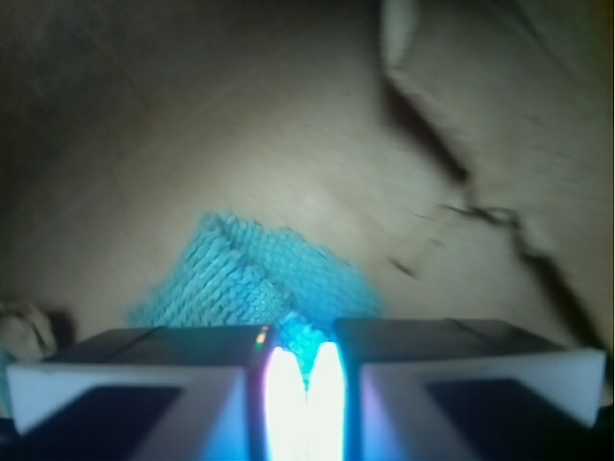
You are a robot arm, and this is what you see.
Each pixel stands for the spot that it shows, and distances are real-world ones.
[request] What is the Euclidean distance between pixel x=101, y=283 and pixel x=45, y=306?
[reply] Around 1.6 cm, point to point.
[request] How far is pixel x=66, y=219 from pixel x=528, y=182?
[reply] The distance is about 12.5 cm.
[request] Depth to pixel x=609, y=160, please.
[reply] Its depth is about 8.2 cm.
[request] Pixel x=45, y=306: more than 6 cm from the lens or not?
[reply] yep
[request] Please tell me the depth of pixel x=553, y=290 as seen from the camera.
[reply] About 7.7 cm.
[request] What distance separates pixel x=66, y=219 from the camera?
[reply] 8.3 cm.
[request] Pixel x=372, y=256 — depth?
[reply] The camera is 8.1 cm from pixel x=372, y=256.
[request] Camera distance of pixel x=101, y=283?
[reply] Looks like 8.1 cm.
